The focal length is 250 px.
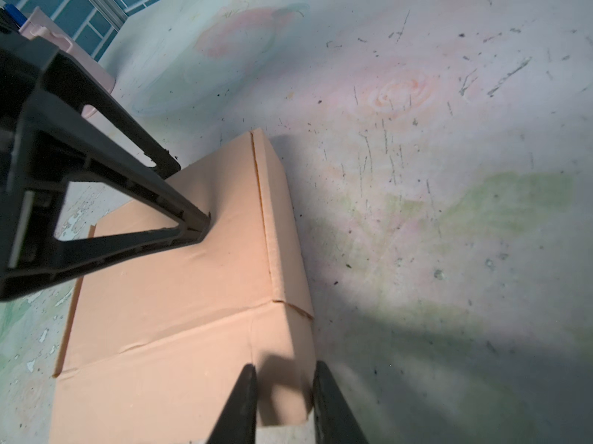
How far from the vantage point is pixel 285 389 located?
0.090 meters

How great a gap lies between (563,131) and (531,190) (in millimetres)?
33

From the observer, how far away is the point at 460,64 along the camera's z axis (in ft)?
0.546

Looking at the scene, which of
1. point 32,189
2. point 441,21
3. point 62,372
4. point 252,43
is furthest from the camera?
point 252,43

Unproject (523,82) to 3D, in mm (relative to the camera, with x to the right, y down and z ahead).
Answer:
(122, -70, 146)

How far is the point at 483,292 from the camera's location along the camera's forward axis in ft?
0.370

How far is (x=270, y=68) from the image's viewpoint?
0.829 ft

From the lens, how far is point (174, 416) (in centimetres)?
10.2

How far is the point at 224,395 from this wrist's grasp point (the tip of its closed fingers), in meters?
0.027

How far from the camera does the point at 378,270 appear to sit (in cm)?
13.2

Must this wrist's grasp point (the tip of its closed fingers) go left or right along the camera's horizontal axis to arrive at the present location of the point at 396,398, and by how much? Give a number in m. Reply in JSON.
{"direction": "right", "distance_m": 0.048}

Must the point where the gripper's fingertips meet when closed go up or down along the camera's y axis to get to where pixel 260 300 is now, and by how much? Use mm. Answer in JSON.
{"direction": "up", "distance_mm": 22}

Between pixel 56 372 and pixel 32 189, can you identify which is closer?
pixel 32 189

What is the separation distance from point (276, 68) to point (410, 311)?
0.763 ft

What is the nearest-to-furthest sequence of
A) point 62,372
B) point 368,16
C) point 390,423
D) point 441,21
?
point 390,423 → point 62,372 → point 441,21 → point 368,16

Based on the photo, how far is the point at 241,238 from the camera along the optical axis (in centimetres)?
12.5

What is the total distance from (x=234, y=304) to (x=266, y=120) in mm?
161

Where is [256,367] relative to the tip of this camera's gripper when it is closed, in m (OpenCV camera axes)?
(-0.010, 0.000, 0.003)

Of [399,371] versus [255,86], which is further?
[255,86]

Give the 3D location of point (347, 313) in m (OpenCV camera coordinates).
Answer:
(0.026, 0.044, 0.129)

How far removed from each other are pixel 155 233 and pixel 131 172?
36mm

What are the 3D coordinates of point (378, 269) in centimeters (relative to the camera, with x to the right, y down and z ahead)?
(4.2, 2.3, 13.3)

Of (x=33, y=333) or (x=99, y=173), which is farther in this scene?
(x=33, y=333)

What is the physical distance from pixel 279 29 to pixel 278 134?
14.5 cm

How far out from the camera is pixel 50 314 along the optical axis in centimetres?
23.5

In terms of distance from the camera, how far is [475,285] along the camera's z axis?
0.115 metres
